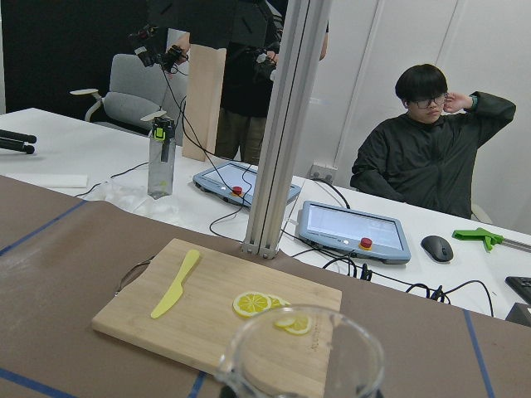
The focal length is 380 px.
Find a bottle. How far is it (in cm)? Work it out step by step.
Position in the image: (161, 167)
Opposite edges: (160, 197), (163, 118)
Apparent size = √((163 − 160)² + (197 − 118)²) = 79 px
True size ≈ 22.3 cm
Depth = focal length × true size ÷ apparent size = 380 × 22.3 ÷ 79 = 107.3 cm
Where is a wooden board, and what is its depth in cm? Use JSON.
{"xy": [192, 335], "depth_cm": 53.4}
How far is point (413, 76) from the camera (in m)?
1.677
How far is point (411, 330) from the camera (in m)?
0.644
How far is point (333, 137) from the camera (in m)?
2.585
